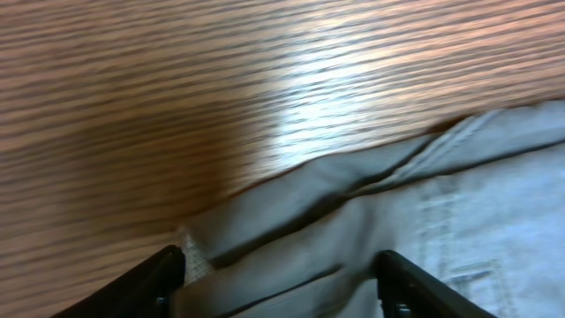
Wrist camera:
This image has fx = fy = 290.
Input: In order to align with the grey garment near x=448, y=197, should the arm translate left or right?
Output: right
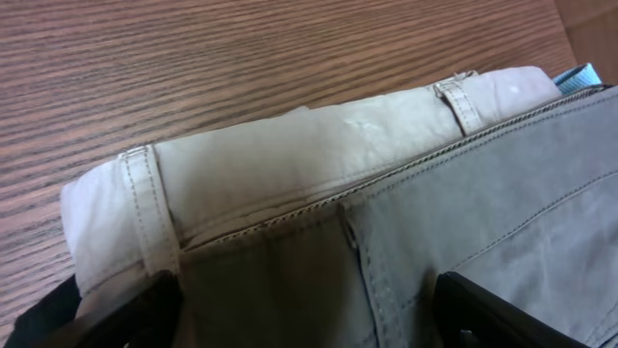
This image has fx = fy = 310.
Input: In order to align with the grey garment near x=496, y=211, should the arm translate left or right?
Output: right
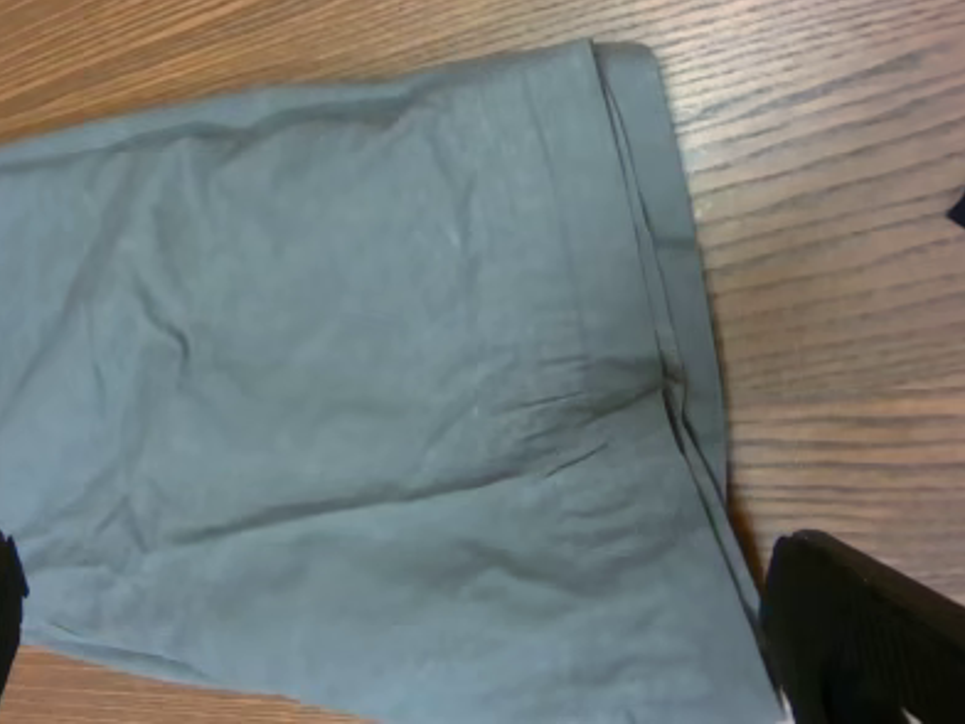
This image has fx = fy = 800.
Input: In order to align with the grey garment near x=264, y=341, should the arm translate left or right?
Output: left
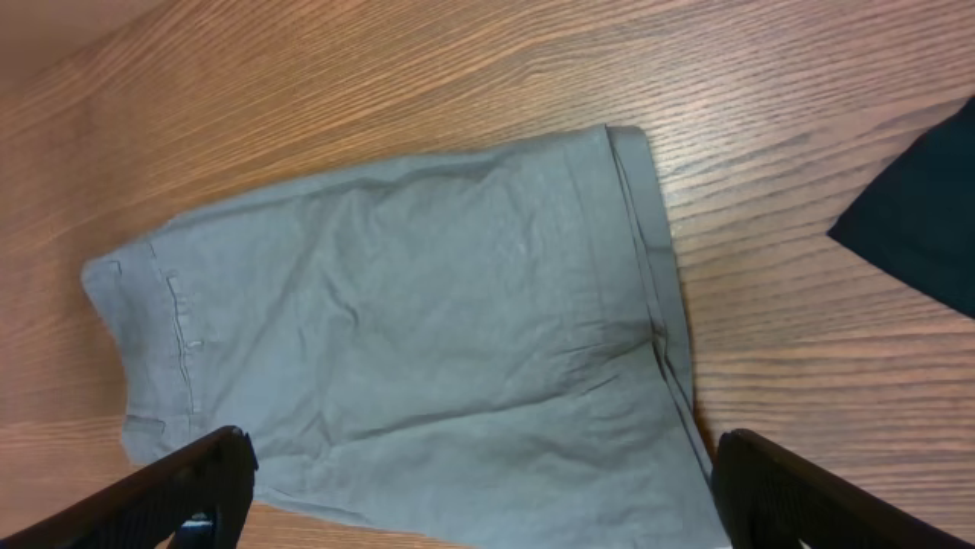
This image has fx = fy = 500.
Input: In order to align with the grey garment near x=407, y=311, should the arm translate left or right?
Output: left
